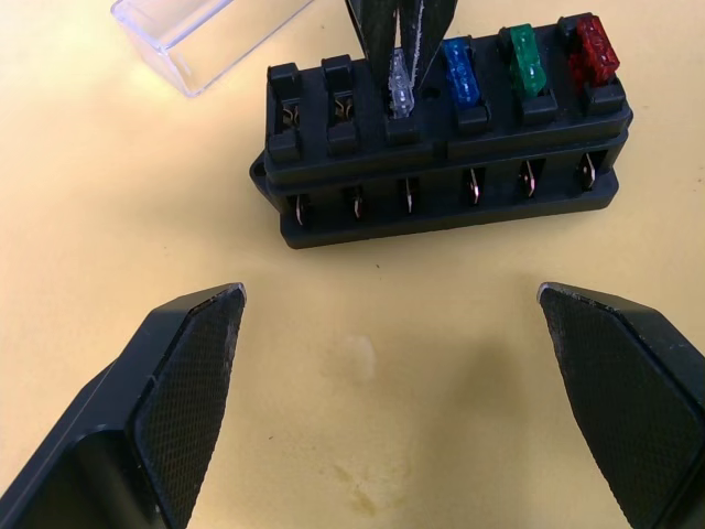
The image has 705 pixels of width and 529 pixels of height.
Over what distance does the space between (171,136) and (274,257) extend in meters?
0.064

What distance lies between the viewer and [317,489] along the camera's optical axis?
102mm

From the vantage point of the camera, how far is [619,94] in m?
0.095

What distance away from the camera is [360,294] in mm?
119

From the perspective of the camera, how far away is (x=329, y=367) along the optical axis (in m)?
0.112

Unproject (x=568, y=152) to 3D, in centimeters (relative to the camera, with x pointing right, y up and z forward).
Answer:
(5.2, 2.6, 10.4)

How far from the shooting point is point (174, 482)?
65mm

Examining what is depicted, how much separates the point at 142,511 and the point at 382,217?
8.2 cm

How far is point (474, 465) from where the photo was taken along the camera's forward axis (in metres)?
0.099

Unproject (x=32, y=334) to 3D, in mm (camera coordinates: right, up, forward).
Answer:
(-96, -22, 129)

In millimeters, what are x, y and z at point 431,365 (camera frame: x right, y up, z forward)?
(20, -26, 109)

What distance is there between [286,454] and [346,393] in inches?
0.80

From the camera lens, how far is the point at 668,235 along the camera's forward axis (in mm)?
114

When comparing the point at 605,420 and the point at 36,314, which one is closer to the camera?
the point at 605,420

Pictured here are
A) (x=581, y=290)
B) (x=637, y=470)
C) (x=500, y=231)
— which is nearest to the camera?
(x=637, y=470)

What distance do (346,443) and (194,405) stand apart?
45mm

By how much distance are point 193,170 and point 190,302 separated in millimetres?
75

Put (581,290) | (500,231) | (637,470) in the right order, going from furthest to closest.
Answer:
(500,231) → (581,290) → (637,470)

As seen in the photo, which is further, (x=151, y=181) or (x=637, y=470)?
(x=151, y=181)

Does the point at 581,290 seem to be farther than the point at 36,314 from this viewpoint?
No

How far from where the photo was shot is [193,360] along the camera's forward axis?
0.073 metres

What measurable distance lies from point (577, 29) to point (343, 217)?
7.2 centimetres

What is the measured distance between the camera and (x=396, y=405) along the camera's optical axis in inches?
4.19
